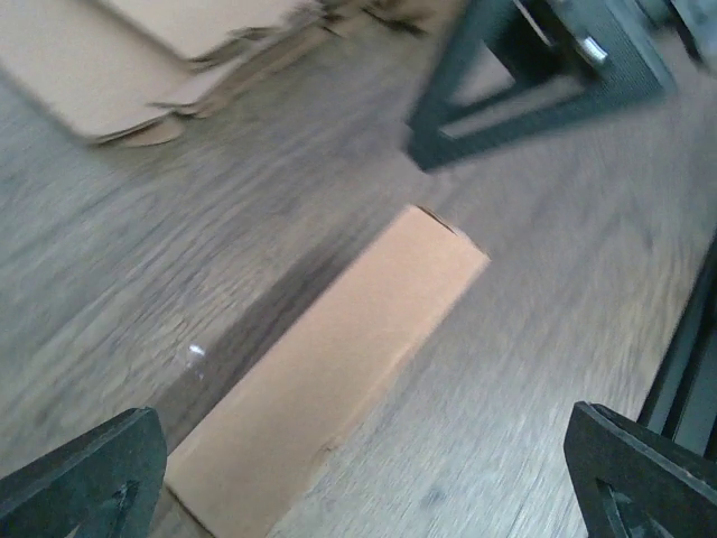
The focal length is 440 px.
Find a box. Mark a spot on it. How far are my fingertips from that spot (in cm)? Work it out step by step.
Where the fingertips would meet: pixel (365, 432), depth ≈ 9.5 cm
Box: pixel (250, 458), depth ≈ 17.7 cm
Ahead = object depth - fingertip depth = 17.7 - 9.5 = 8.2 cm
Right of the fingertips ≈ -4.6 cm
Down from the fingertips ≈ 4.1 cm
Distance = √(ahead² + right² + down²) = √(8.2² + (-4.6)² + 4.1²) = 10.3 cm
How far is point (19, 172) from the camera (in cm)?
33.0
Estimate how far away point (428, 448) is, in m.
0.275
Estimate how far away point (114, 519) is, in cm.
8.0
